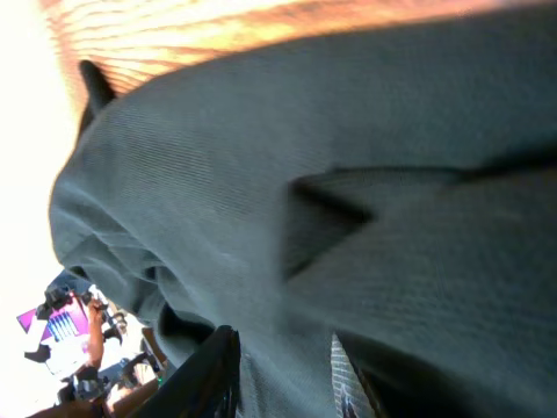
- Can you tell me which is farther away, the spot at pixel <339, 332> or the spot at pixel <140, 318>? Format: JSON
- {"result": "spot at pixel <140, 318>"}
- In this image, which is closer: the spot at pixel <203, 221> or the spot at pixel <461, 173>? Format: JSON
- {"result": "spot at pixel <461, 173>"}
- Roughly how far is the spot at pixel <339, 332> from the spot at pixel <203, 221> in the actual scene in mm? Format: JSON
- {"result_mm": 53}
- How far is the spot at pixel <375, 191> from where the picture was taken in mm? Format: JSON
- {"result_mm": 74}
